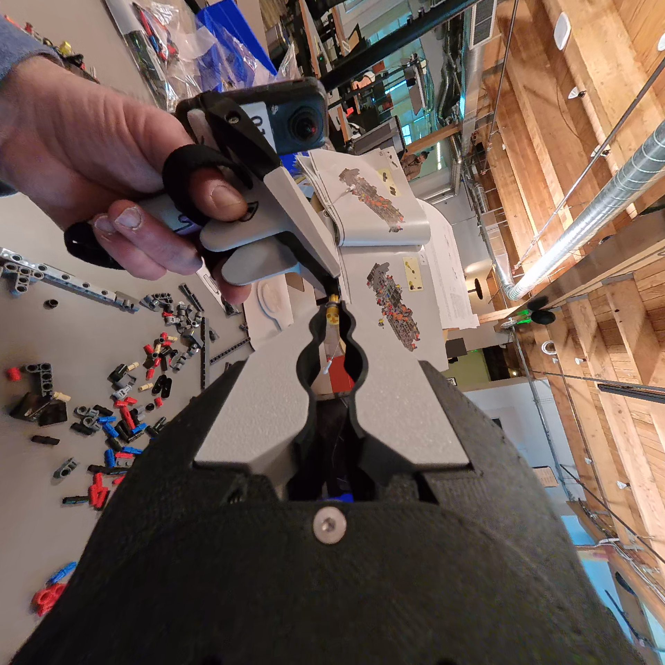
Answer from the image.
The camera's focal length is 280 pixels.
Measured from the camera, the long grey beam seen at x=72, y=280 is 25.8 centimeters away.
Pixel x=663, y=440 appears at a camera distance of 340.0 centimeters.
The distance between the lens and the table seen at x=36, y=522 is 20.8 centimeters.
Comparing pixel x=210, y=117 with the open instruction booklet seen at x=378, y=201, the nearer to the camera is pixel x=210, y=117.
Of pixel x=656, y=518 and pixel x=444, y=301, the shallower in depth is pixel x=444, y=301.
